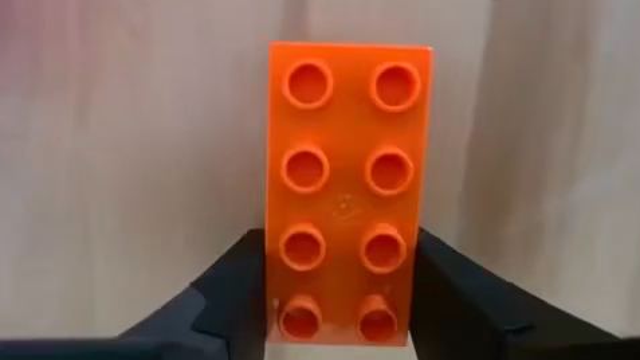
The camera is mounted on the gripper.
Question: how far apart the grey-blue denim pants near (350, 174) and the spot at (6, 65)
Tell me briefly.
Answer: No grey-blue denim pants in view, so I can't say.

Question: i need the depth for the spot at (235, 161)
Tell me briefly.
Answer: The camera sees the spot at (235, 161) at a depth of 4.4 inches.

